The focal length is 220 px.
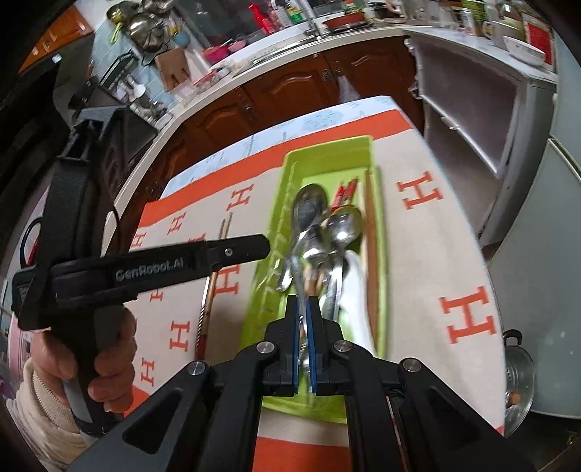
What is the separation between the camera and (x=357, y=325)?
0.172 meters

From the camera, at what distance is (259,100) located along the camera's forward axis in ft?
2.652

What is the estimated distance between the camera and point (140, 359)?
0.919ft

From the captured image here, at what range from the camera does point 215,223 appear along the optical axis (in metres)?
0.360

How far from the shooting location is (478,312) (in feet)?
0.468

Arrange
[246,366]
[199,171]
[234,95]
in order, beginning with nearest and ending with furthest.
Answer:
1. [246,366]
2. [199,171]
3. [234,95]

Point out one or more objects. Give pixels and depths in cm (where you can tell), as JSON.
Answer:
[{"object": "wooden chopstick", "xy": [210, 293], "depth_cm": 28.4}, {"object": "white spoon", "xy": [357, 289], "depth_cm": 19.3}, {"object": "green tray", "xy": [327, 152], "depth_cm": 28.2}, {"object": "steel pot", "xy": [519, 371]}]

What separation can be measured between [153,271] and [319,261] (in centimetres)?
16.4

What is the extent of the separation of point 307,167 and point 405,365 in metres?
0.290

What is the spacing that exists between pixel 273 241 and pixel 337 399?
169 mm

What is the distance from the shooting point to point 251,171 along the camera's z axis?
39.4cm

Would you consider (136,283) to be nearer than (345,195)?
Yes

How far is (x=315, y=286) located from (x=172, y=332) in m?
0.235

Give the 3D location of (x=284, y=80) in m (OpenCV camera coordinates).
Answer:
(-0.070, -0.707, 0.738)

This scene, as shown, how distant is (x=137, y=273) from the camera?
0.077 meters

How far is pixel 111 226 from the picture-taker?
48.2 centimetres

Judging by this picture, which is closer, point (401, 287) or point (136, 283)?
point (136, 283)

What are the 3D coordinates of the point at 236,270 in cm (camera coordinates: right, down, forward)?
(-8.4, 2.8, 28.4)
